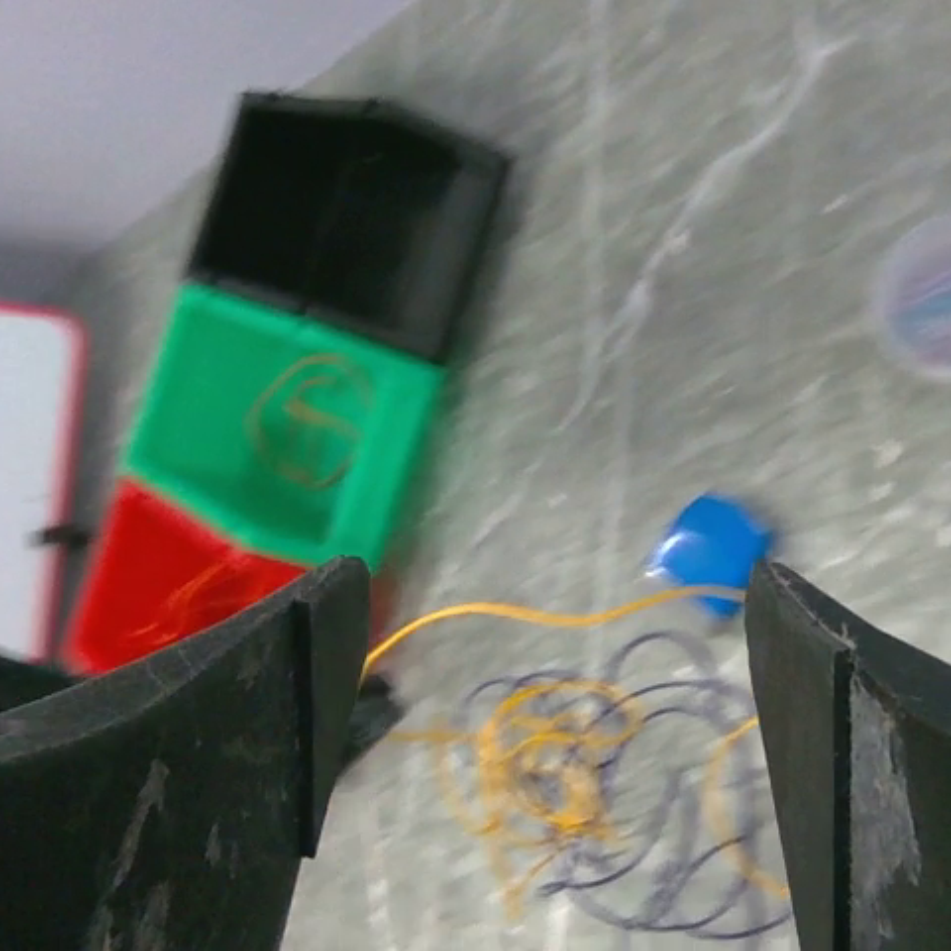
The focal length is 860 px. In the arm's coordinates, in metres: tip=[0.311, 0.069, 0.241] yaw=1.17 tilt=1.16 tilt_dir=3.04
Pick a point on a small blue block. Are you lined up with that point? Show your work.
Small blue block: at (718, 539)
Where the gripper would land if lowered straight down: (910, 614)
Offset right in the picture ≈ -0.071 m
Offset up in the picture ≈ 0.032 m
Picture right, in the arm's axes = (cos(yaw), sin(yaw)) = (cos(1.17), sin(1.17)) = (0.390, 0.921)
Picture up, in the arm's axes = (-sin(yaw), cos(yaw)) = (-0.921, 0.390)
Move = offset right × picture right + offset up × picture up = -0.071 × (0.390, 0.921) + 0.032 × (-0.921, 0.390) = (-0.057, -0.053) m
Goal = tip + move = (0.311, 0.069) + (-0.057, -0.053) = (0.254, 0.016) m
Distance to move = √((-0.057)² + (-0.053)²) = 0.078 m
Lined up (within 0.02 m)? 0.078 ≥ 0.02, so no
